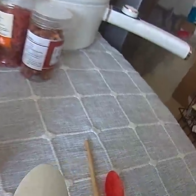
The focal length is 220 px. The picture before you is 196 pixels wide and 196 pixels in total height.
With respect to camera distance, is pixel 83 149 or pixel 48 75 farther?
pixel 48 75

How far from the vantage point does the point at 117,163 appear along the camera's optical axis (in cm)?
29.5

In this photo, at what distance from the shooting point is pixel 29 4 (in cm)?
30.1

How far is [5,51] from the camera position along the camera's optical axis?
0.338 m

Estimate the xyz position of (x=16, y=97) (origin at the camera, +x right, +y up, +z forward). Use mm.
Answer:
(-121, 4, 314)

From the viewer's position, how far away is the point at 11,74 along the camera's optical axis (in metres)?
0.348

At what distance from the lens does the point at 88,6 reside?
390 millimetres

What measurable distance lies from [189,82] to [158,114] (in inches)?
32.74

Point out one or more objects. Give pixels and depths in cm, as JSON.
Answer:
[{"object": "grey grid tablecloth", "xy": [84, 105], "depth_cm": 35.6}]

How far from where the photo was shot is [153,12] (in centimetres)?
68.8

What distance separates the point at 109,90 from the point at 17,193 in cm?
31.5

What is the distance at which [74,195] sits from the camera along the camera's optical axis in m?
0.234

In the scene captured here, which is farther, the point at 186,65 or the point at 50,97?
the point at 186,65

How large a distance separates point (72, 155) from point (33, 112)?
0.085 metres

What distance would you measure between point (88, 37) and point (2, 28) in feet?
0.638

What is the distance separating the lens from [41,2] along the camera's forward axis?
1.022ft

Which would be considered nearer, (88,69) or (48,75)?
(48,75)

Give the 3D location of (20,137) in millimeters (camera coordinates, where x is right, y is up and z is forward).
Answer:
(-98, -49, 266)
